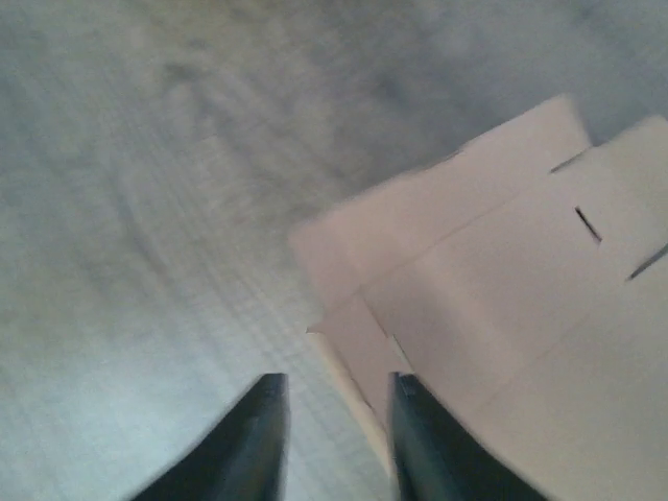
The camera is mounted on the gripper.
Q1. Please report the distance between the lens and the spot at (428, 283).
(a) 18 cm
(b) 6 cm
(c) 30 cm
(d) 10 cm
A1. (c) 30 cm

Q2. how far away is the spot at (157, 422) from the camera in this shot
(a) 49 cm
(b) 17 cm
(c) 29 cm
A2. (c) 29 cm

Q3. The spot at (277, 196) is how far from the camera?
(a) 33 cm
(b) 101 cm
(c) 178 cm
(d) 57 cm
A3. (a) 33 cm

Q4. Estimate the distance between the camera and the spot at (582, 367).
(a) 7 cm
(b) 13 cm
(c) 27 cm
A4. (c) 27 cm

